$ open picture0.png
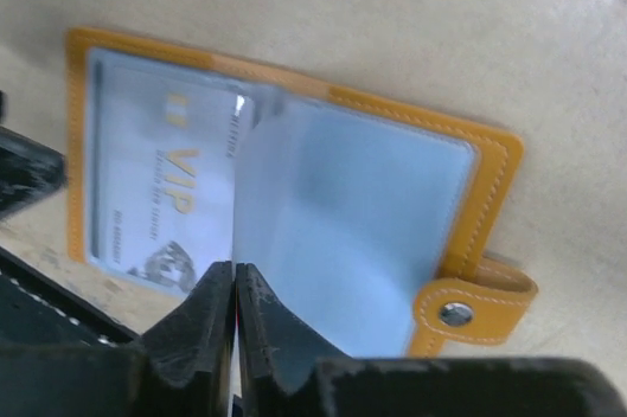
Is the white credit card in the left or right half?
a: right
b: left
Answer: b: left
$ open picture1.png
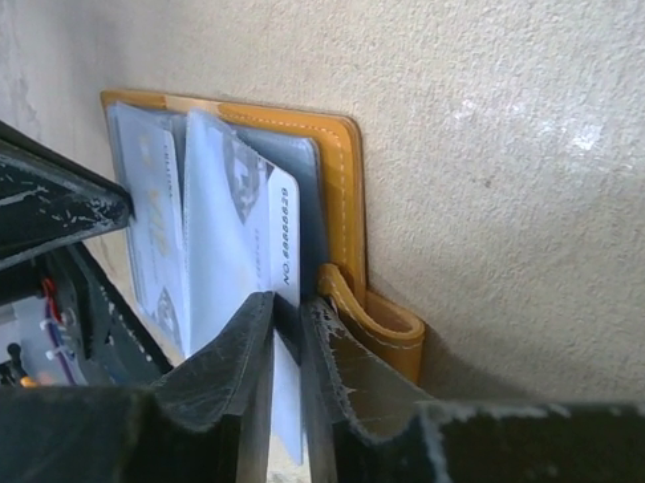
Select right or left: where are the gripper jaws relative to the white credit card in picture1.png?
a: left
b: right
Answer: b: right
